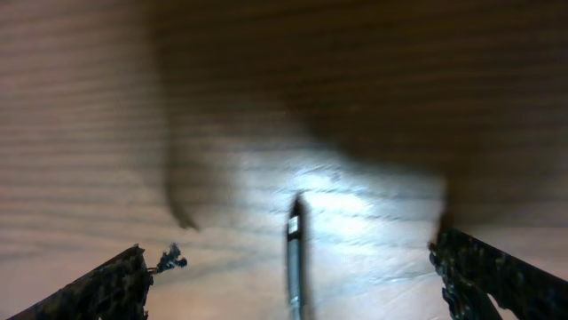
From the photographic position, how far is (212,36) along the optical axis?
7.6cm

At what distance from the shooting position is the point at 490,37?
0.065 m

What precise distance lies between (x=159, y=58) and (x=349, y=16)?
53mm

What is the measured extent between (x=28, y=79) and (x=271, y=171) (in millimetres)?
84

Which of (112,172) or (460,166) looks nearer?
(460,166)

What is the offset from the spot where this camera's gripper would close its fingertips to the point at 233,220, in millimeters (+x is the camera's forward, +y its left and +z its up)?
(8, 17, 13)

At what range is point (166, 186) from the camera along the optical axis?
10.1cm

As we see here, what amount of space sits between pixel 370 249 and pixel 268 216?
0.037 m

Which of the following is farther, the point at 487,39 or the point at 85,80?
the point at 85,80

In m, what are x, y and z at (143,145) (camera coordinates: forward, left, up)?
(0.096, 0.046, 0.004)

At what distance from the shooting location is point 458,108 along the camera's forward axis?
7.3 cm

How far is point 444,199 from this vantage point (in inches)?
3.35

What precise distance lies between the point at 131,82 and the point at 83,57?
1.6 cm

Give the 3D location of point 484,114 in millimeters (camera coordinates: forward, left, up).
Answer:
(73, -52, 11)

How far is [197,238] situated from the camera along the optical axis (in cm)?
11.0

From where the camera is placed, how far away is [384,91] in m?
0.075

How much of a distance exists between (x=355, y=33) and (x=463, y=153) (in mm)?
44

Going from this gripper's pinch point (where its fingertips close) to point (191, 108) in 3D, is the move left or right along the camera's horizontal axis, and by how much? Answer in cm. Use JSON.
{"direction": "left", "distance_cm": 2.7}

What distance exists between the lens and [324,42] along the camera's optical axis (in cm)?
7.2

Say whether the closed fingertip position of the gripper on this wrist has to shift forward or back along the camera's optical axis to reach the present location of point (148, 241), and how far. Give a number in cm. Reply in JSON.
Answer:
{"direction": "forward", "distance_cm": 2.1}

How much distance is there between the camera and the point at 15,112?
9.9 cm

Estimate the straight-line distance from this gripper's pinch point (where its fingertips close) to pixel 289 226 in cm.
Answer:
1.3

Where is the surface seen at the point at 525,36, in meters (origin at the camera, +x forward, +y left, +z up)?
(0.064, -0.055, 0.028)

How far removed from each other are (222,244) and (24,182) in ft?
0.275
